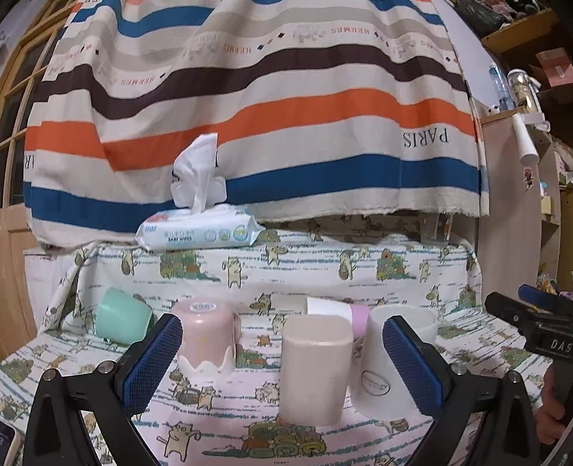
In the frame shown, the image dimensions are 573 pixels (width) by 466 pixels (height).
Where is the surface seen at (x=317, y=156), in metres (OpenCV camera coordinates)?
(0.060, -0.151, 0.454)

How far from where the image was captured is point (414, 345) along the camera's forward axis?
0.078 meters

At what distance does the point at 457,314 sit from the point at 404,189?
13.84 inches

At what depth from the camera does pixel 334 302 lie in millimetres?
365

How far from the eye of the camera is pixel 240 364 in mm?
297

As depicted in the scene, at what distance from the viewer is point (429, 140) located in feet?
1.427

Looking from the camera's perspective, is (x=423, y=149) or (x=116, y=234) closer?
(x=116, y=234)

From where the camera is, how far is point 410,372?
74 mm

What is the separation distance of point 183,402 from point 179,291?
0.214 meters

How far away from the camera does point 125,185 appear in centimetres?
38.8

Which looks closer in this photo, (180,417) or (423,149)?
(180,417)

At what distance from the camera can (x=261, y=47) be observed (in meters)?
0.433

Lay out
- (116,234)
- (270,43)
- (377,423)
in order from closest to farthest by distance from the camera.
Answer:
(377,423) < (116,234) < (270,43)

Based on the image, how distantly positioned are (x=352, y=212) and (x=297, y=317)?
0.263m

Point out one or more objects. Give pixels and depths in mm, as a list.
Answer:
- pink cup (208, 337): 248 mm
- green cup (123, 318): 300 mm
- beige cup (315, 368): 181 mm

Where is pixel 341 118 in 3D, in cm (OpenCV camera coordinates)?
(10.9, -22.6, 42.7)

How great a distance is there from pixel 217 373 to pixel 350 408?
0.548ft

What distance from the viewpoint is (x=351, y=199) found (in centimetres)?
43.2
